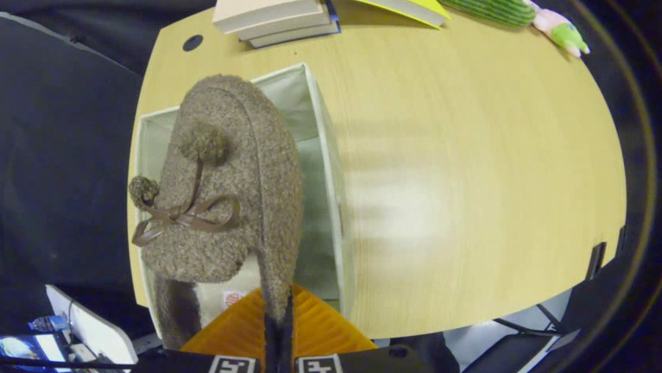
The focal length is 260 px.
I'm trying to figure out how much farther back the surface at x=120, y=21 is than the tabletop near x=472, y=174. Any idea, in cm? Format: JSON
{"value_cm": 10.2}
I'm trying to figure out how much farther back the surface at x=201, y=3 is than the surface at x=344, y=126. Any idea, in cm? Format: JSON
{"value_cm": 11.2}
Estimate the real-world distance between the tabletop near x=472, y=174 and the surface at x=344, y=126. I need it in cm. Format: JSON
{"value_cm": 19.9}
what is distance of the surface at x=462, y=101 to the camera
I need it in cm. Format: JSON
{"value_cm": 34.0}
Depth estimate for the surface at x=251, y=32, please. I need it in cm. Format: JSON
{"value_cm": 34.1}
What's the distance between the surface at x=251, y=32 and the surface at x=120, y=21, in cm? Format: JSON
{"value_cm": 58.8}
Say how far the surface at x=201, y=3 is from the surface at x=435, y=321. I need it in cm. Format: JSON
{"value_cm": 96.2}
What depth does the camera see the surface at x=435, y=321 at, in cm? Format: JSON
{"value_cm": 29.7}
